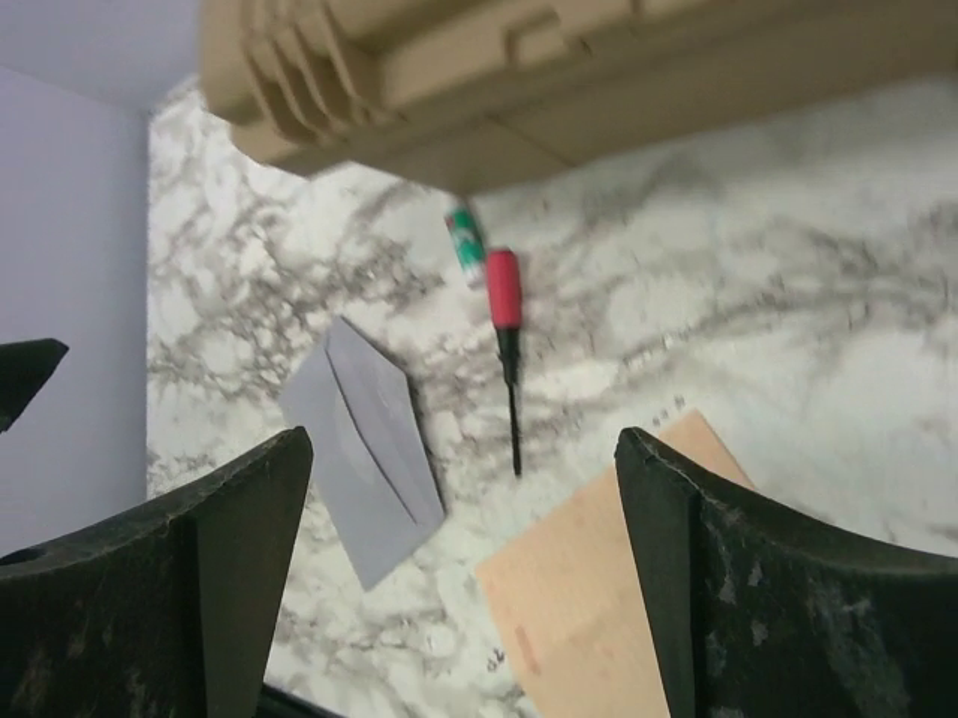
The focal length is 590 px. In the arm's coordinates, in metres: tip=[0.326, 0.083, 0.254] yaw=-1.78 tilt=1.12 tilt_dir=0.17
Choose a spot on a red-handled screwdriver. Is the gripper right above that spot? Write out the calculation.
Red-handled screwdriver: pixel (503, 283)
Where the gripper would land: (731, 430)
Error right in the picture ≈ -0.140 m
Error up in the picture ≈ 0.106 m
Picture right, in the arm's axes = (cos(yaw), sin(yaw)) = (cos(-1.78), sin(-1.78)) = (-0.208, -0.978)
Picture up, in the arm's axes = (-sin(yaw), cos(yaw)) = (0.978, -0.208)
Move = error right · picture right + error up · picture up = -0.140 · (-0.208, -0.978) + 0.106 · (0.978, -0.208) = (0.133, 0.115) m
New position = tip + move = (0.326, 0.083) + (0.133, 0.115) = (0.459, 0.198) m
Length of the move = √(0.133² + 0.115²) = 0.176 m
Lined up (within 0.02 m)? 0.176 ≥ 0.02, so no
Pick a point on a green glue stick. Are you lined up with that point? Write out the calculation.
Green glue stick: pixel (460, 223)
Where the gripper would land: (731, 430)
Error right in the picture ≈ -0.181 m
Error up in the picture ≈ 0.160 m
Picture right, in the arm's axes = (cos(yaw), sin(yaw)) = (cos(-1.78), sin(-1.78)) = (-0.208, -0.978)
Picture up, in the arm's axes = (-sin(yaw), cos(yaw)) = (0.978, -0.208)
Move = error right · picture right + error up · picture up = -0.181 · (-0.208, -0.978) + 0.160 · (0.978, -0.208) = (0.194, 0.144) m
New position = tip + move = (0.326, 0.083) + (0.194, 0.144) = (0.520, 0.227) m
Length of the move = √(0.194² + 0.144²) = 0.242 m
Lined up (within 0.02 m)? 0.242 ≥ 0.02, so no
